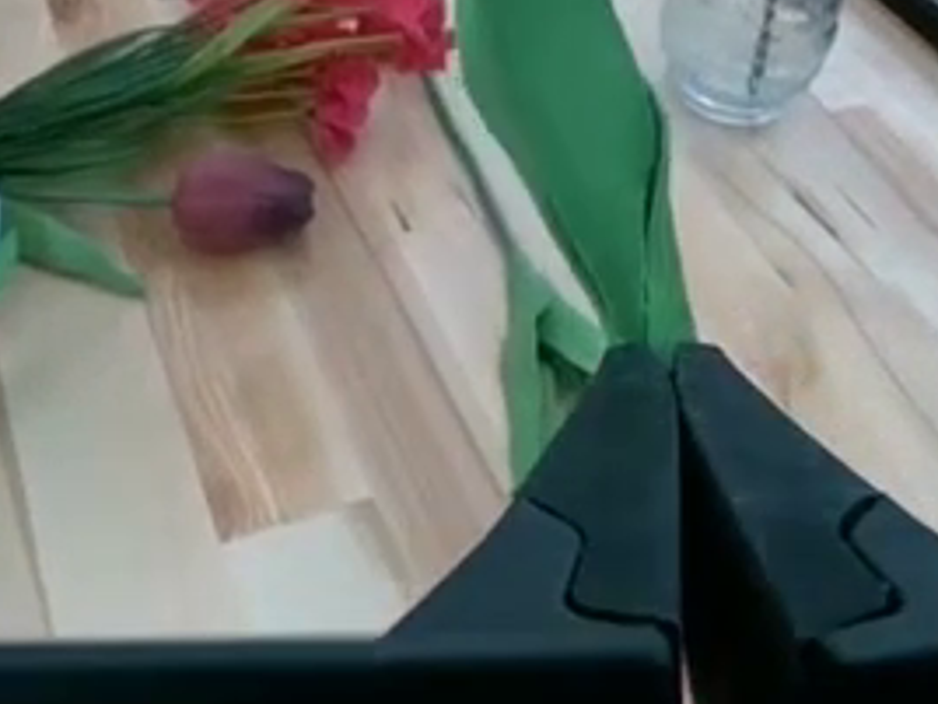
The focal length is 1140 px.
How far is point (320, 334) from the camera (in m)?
0.364
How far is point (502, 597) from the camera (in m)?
0.062
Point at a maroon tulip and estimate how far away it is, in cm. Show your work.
Position in the image: (243, 204)
Edges: (173, 201), (313, 201)
Apparent span = 313 − 173 = 140 px
Real span ≈ 4.5 cm
Distance = focal length × real span / apparent span = 1140 × 4.5 / 140 = 36.6 cm
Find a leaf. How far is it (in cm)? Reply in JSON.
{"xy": [64, 250], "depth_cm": 36.3}
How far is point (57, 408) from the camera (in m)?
0.325
